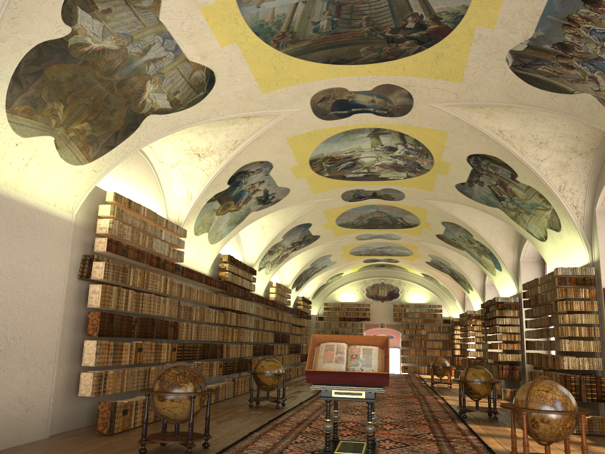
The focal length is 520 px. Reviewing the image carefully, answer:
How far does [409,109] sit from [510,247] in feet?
33.8

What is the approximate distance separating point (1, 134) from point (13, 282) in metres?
2.41

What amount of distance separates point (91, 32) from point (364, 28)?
4.67 meters

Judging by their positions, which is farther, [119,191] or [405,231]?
[405,231]

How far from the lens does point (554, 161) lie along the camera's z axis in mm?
12648

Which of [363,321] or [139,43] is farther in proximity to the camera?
[363,321]

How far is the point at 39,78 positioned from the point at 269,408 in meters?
10.4

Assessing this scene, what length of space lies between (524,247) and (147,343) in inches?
569

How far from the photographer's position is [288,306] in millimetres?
31714

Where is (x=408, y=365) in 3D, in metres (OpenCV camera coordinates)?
(7.57, 9.10, 37.39)

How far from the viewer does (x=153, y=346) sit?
41.2 ft

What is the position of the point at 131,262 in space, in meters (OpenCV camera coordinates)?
(-3.91, 0.56, 11.98)

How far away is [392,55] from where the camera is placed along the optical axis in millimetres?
10372

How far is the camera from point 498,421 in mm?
13491

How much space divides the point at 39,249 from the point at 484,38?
28.5 ft

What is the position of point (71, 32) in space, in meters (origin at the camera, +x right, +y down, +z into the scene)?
(-3.44, -3.05, 7.81)

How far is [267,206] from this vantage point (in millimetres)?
18475

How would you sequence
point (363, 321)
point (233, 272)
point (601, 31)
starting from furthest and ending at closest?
point (363, 321), point (233, 272), point (601, 31)

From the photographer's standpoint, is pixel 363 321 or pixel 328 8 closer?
pixel 328 8

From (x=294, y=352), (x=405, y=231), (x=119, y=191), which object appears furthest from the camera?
(x=294, y=352)

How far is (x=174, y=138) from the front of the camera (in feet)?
42.9

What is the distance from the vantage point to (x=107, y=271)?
414 inches

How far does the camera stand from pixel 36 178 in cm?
911
